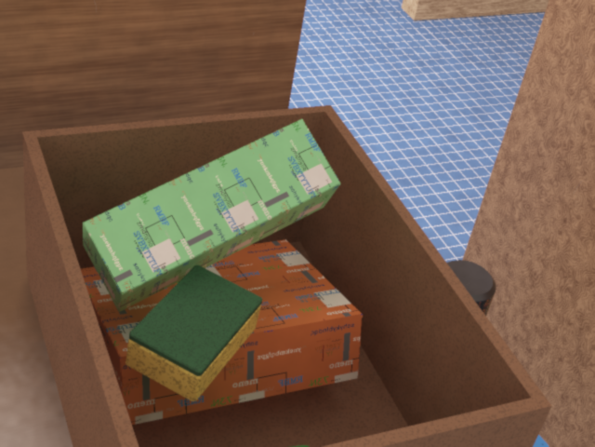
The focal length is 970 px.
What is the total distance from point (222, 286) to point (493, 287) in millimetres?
239

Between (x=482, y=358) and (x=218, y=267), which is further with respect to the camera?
(x=218, y=267)

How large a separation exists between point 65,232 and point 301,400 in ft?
0.886

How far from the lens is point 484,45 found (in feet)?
9.487

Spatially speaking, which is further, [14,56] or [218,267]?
[14,56]

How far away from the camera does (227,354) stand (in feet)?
2.441

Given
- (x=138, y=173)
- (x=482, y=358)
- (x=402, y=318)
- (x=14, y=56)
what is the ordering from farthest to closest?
1. (x=14, y=56)
2. (x=138, y=173)
3. (x=402, y=318)
4. (x=482, y=358)

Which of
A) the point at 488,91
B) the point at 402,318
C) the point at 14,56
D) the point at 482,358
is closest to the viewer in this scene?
the point at 482,358

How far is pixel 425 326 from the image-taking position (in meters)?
0.825

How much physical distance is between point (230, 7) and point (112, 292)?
0.494 meters

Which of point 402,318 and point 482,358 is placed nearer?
point 482,358

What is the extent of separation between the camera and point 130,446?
0.610 meters

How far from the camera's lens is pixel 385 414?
0.883 m

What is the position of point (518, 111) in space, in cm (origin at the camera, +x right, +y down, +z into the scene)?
(31.0, -15.7, 136.4)

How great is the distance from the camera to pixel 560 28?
1.260m

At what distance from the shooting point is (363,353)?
0.940m

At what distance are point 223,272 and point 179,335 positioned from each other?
0.564 ft

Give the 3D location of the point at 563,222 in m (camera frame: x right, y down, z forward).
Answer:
(0.358, -0.002, 1.307)

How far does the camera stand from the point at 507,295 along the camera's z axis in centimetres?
145.0

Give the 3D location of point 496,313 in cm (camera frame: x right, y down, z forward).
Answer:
(30.4, 13.7, 148.1)

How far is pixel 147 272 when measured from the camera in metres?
0.742

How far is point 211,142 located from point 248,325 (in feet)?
0.757

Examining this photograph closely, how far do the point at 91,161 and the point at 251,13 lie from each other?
36.9 centimetres
